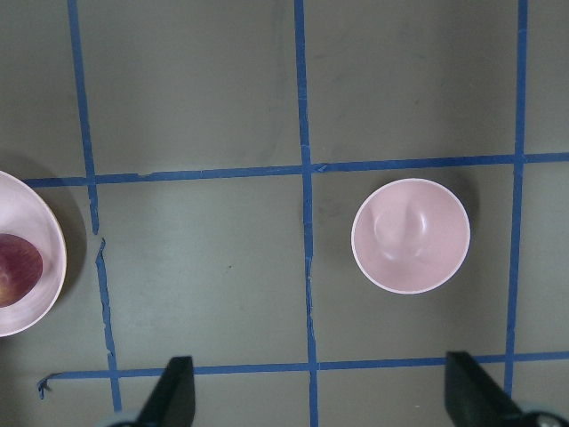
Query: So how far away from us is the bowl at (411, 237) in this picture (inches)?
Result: 18.3 in
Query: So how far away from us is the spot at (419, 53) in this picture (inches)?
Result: 17.2 in
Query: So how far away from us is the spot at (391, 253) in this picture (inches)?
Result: 18.4 in
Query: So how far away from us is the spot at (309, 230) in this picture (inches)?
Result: 18.5 in
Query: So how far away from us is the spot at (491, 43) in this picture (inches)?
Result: 17.1 in
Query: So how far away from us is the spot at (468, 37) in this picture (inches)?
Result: 17.1 in
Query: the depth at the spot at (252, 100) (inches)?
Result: 17.6 in
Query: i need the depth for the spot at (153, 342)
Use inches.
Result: 19.4 in
